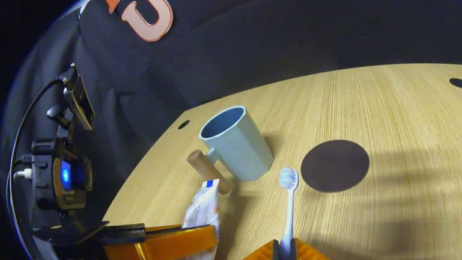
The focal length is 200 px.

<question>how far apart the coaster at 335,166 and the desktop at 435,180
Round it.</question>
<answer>6 inches.</answer>
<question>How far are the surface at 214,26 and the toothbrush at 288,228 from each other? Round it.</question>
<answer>23 inches.</answer>
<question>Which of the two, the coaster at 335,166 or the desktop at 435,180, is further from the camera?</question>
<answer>The coaster.</answer>
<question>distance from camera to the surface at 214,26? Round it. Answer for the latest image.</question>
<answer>20 inches.</answer>
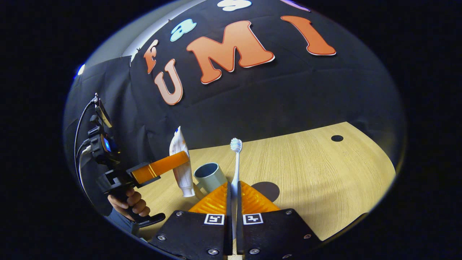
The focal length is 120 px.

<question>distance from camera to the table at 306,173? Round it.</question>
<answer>10 inches.</answer>
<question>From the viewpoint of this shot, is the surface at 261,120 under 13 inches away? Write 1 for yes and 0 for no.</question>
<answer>0</answer>
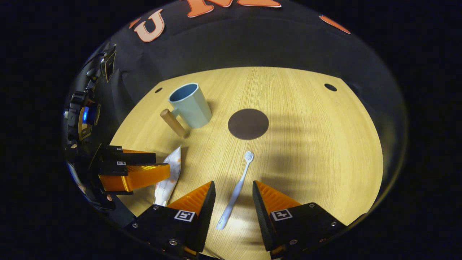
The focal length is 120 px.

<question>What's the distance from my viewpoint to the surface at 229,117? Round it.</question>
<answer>12 inches.</answer>
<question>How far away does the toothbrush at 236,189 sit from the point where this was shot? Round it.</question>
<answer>7 inches.</answer>
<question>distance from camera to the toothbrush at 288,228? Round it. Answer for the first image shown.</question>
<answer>5 inches.</answer>
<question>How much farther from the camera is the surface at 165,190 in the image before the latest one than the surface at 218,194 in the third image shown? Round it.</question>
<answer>8 inches.</answer>
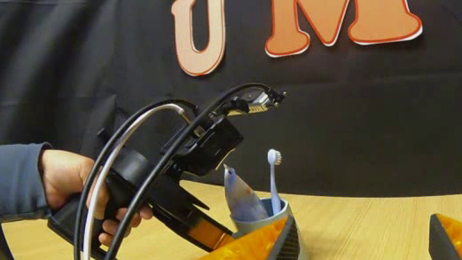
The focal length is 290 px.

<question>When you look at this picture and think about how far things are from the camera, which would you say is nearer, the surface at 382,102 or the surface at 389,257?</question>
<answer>The surface at 389,257.</answer>
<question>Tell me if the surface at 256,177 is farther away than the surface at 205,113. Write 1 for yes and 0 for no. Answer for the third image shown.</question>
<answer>0</answer>
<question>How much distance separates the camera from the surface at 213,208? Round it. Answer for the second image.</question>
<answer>3 inches.</answer>
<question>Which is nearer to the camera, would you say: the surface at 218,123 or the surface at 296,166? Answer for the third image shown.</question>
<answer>The surface at 296,166.</answer>
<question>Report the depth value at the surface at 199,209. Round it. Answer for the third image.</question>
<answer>3 inches.</answer>
